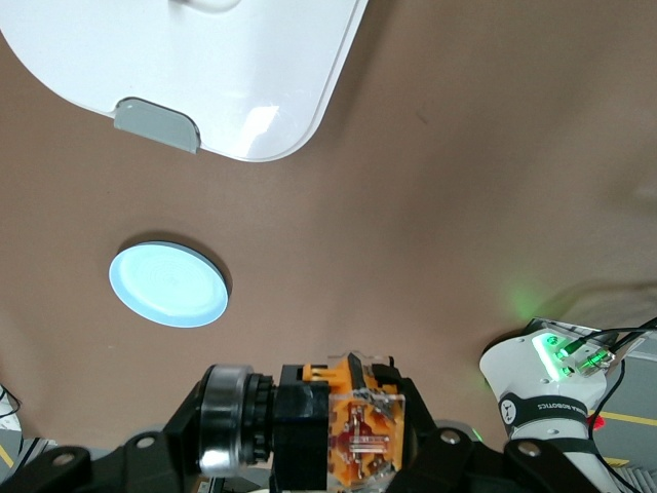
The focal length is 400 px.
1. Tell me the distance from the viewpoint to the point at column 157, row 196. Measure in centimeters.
Roughly 53.9 cm from the viewpoint.
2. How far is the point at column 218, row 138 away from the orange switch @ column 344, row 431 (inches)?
It comes to 10.3 in.
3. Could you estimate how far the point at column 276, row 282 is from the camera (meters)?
Roughly 0.637 m.
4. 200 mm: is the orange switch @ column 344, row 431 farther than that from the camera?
No
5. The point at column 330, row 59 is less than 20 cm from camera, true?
No
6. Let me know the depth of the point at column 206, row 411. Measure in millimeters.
I'd estimate 125 mm.
